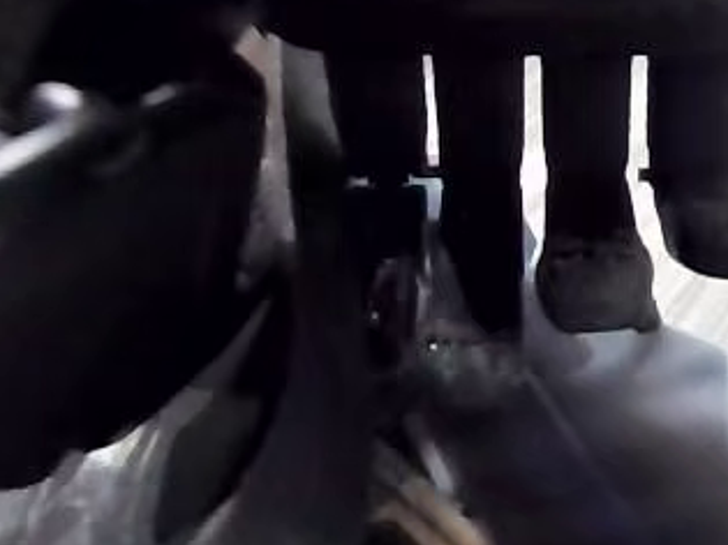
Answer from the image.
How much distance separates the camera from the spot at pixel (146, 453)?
Close to 0.094 metres.

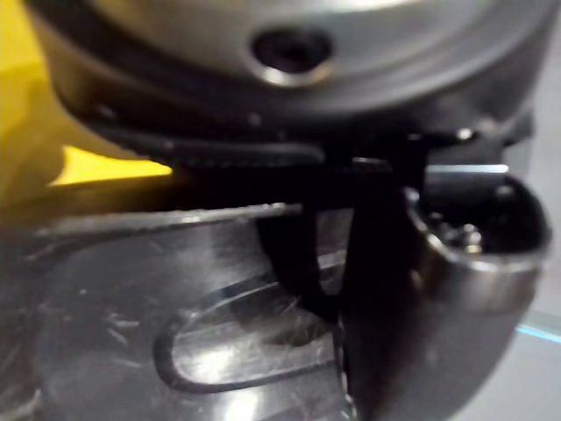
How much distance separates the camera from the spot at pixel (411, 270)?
Close to 0.046 metres.

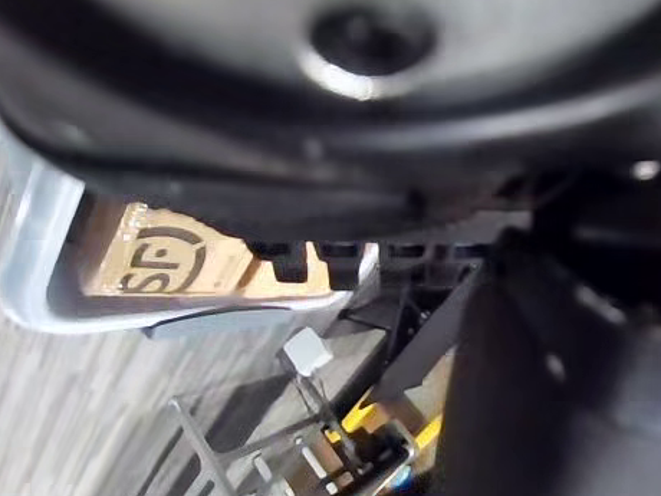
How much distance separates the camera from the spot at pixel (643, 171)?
Close to 0.047 metres.

